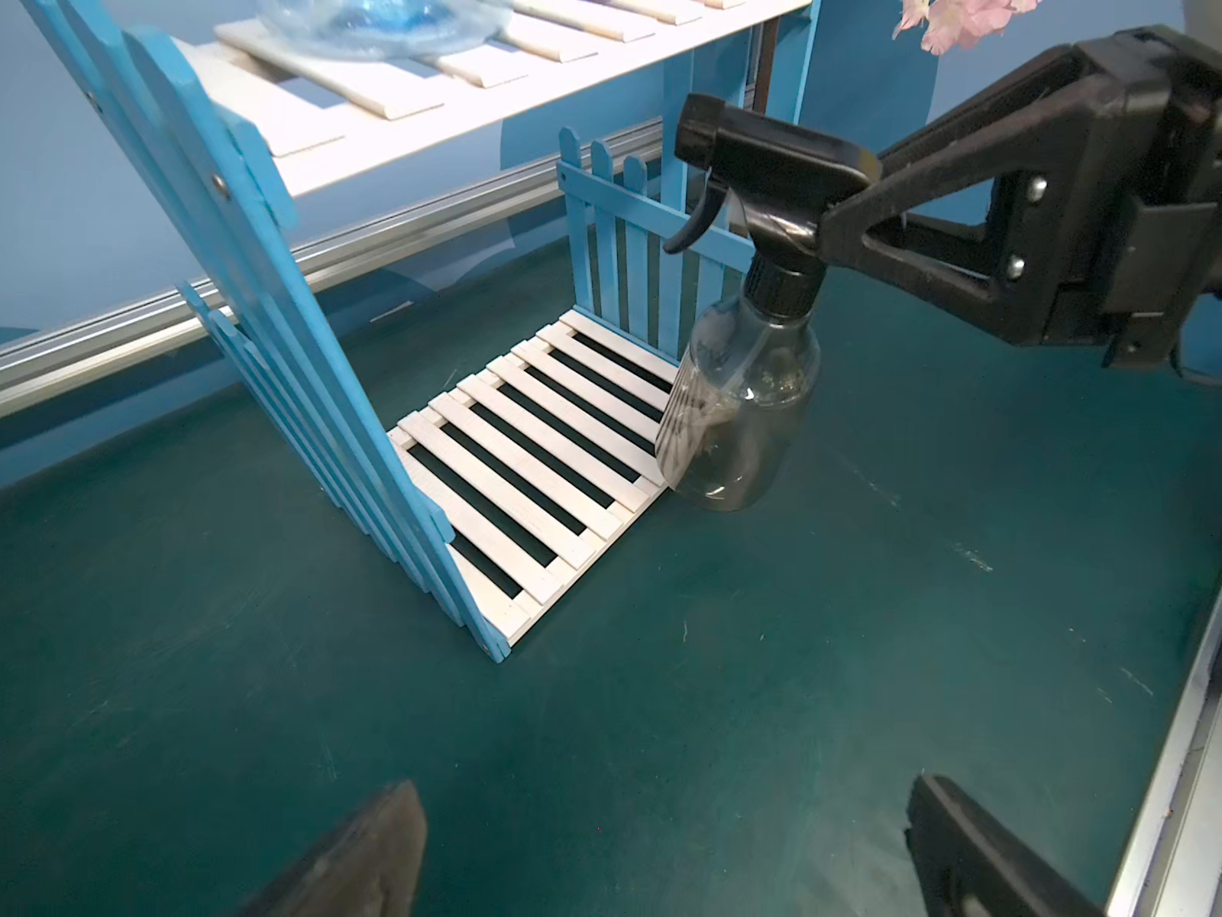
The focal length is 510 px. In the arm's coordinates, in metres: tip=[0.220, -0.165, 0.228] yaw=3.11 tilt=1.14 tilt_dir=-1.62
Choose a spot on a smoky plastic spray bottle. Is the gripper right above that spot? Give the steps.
Smoky plastic spray bottle: pixel (735, 413)
Where the gripper would land: (652, 870)
Gap right in the image: about 0.034 m
Gap up in the image: about 0.150 m
Image right, in the arm's axes = (cos(yaw), sin(yaw)) = (cos(3.11), sin(3.11)) = (-1.000, 0.032)
Image up, in the arm's axes = (-sin(yaw), cos(yaw)) = (-0.032, -1.000)
Move = gap right * image right + gap up * image up = 0.034 * (-1.000, 0.032) + 0.150 * (-0.032, -1.000) = (-0.039, -0.149) m
Target = tip + move = (0.220, -0.165) + (-0.039, -0.149) = (0.181, -0.314) m
Distance to move = sqrt((-0.039)^2 + (-0.149)^2) = 0.154 m
Lined up (within 0.02 m)? 0.154 >= 0.02, so no
